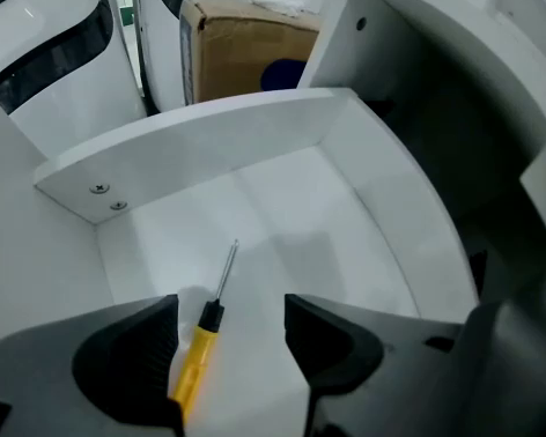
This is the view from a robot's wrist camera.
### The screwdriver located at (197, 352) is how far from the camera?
From the lens, the screwdriver located at (197, 352) is about 102 millimetres away.

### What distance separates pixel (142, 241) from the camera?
The distance from the camera to pixel (142, 241) is 126 millimetres.

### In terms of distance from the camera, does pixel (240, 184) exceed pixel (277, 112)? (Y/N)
Y

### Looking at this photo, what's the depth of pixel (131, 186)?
From the viewpoint of this photo, pixel (131, 186) is 107 millimetres away.

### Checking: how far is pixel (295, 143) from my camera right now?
Pixel (295, 143) is at a depth of 195 millimetres.

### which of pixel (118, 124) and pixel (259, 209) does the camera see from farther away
Between pixel (118, 124) and pixel (259, 209), the greater distance from the camera belongs to pixel (118, 124).

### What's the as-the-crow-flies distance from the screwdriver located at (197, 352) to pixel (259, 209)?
The screwdriver located at (197, 352) and pixel (259, 209) sit about 132 millimetres from each other.

